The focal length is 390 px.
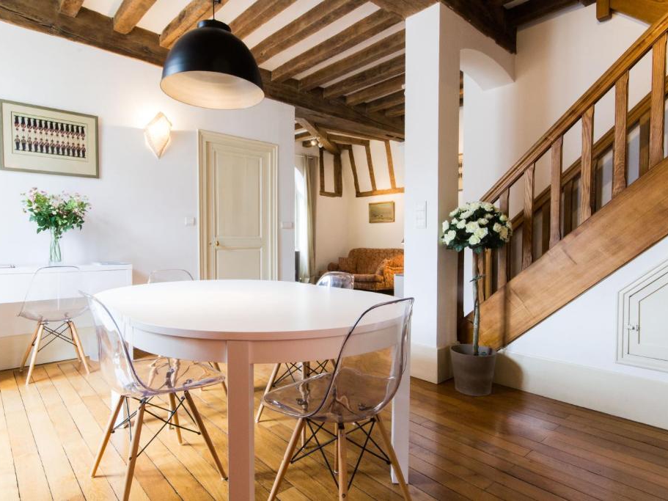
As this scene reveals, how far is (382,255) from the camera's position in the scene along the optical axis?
838 centimetres

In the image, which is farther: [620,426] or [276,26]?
[276,26]

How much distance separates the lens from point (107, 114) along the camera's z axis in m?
3.51

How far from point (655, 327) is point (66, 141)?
4.45 meters

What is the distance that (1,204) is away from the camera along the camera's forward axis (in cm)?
299

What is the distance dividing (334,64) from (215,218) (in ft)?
7.17

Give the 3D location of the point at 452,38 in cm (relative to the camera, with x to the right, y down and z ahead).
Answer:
(88, -158, 296)

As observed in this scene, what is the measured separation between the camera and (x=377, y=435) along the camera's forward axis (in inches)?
84.6

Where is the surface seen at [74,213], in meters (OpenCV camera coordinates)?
(-2.09, -0.30, 3.08)

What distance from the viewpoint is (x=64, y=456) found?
1.85m

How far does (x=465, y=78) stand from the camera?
3967mm

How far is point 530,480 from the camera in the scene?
68.9 inches

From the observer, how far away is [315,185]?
8701 millimetres

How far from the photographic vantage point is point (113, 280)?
10.4ft

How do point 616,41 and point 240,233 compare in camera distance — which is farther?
point 240,233

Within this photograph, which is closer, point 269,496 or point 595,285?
point 269,496

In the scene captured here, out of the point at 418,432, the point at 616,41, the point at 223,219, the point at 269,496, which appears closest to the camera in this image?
the point at 269,496

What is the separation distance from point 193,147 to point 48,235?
63.5 inches

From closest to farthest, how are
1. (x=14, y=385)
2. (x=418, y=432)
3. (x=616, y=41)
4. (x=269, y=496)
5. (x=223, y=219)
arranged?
(x=269, y=496)
(x=418, y=432)
(x=14, y=385)
(x=616, y=41)
(x=223, y=219)

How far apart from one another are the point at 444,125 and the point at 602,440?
2173mm

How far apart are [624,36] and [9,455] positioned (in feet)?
16.3

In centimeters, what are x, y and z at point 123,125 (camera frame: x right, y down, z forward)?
(-198, -117, 360)

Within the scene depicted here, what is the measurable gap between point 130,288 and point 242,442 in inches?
52.9
